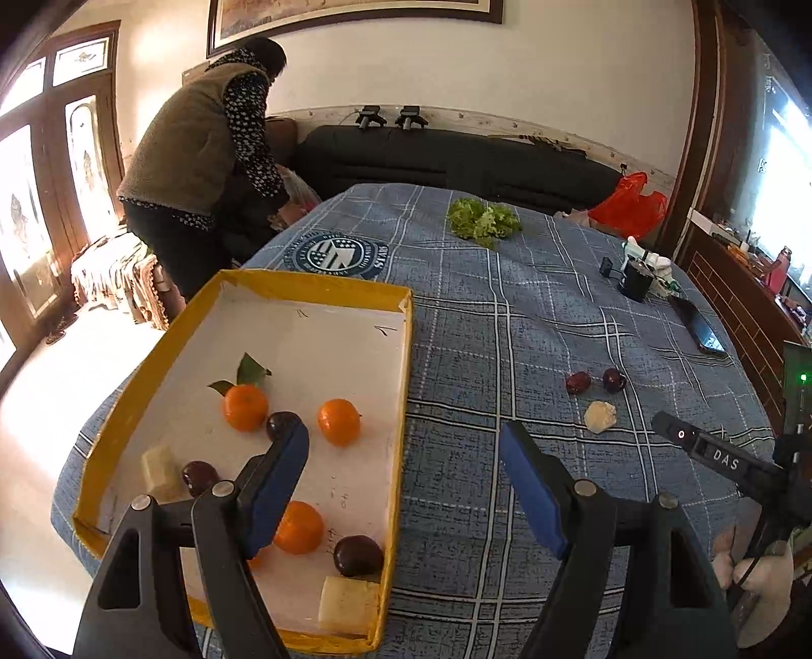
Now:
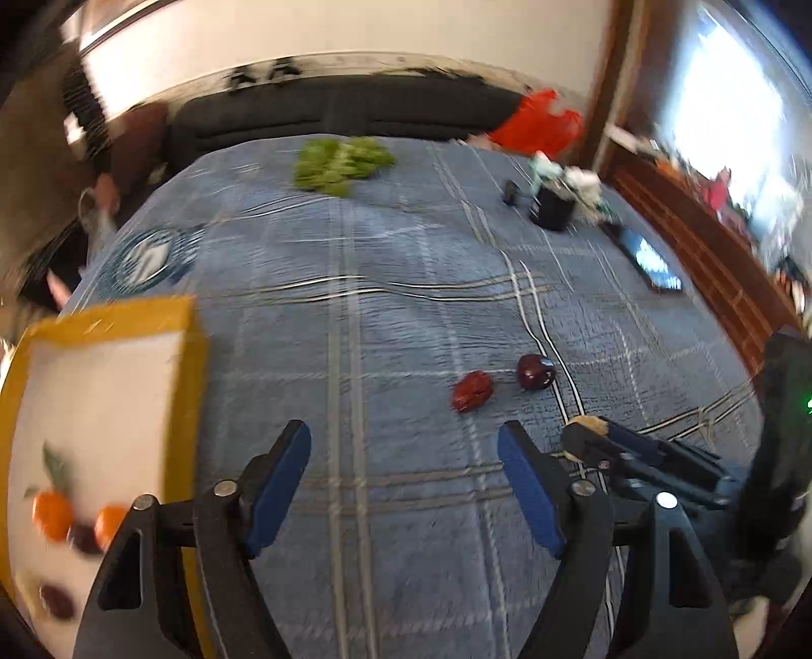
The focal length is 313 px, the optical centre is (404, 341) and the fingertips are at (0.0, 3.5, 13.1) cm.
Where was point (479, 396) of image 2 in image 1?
[582, 386]
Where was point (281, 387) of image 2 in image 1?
[463, 359]
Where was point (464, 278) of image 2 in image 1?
[574, 320]
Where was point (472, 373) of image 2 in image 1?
[579, 372]
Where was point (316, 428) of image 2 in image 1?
[486, 385]
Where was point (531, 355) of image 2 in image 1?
[612, 369]
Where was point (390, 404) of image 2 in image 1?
[530, 381]
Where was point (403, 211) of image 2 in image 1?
[535, 269]
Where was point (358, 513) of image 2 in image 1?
[512, 434]
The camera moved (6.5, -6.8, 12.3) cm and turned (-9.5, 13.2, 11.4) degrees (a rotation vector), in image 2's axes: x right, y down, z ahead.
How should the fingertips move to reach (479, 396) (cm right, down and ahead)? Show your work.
In image 1: (582, 386)
Lens distortion: large, but it mostly cancels out here
Without the rotation = (582, 386) rotated by (9.5, -13.2, -11.4) degrees = (496, 306)
Parallax in y = 306 - 396 = -90 px
Pixels from centre = 306 - 341 = -35 px
Depth = (focal length * move down - pixels from centre * move ahead) / parallax = (313 * (-6.8) - (-35) * 12.3) / (-90) = (-2128.4 - (-430.5)) / (-90) = -1697.9 / (-90) = 18.9 cm
Right of the camera ≈ 4.7 cm
Down from the camera ≈ 3.4 cm
Offset = (right, down, depth) - fingertips = (4.7, 3.4, 18.9) - (0.0, 3.5, 13.1) = (4.7, -0.1, 5.8) cm
Is that point where the fingertips would close? no
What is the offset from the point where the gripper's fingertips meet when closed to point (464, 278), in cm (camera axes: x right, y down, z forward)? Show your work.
In image 1: (574, 320)
Lens distortion: too large to triangulate
Depth ≈ 26.6 cm
Right of the camera ≈ 5.2 cm
Down from the camera ≈ -5.5 cm
Offset = (right, down, depth) - fingertips = (5.2, -5.5, 26.6) - (0.0, 3.5, 13.1) = (5.2, -9.0, 13.5) cm
Is that point where the fingertips would close? no
